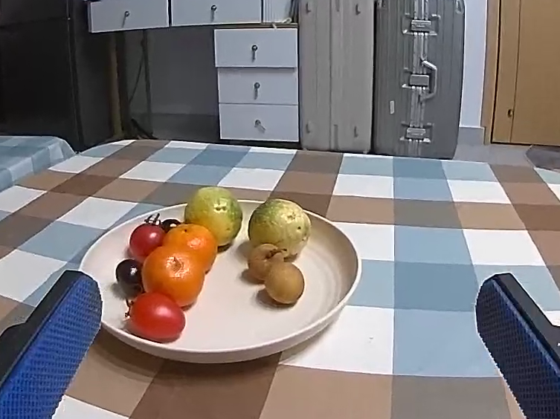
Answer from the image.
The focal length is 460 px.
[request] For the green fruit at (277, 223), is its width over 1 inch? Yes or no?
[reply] yes
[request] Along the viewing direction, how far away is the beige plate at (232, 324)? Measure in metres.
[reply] The camera is 0.278 metres from the beige plate at (232, 324).
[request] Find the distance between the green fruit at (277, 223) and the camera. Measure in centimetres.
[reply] I'd estimate 33.6 centimetres.
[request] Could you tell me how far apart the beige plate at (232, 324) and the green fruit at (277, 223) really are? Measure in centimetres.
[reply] Roughly 8.7 centimetres in a straight line.
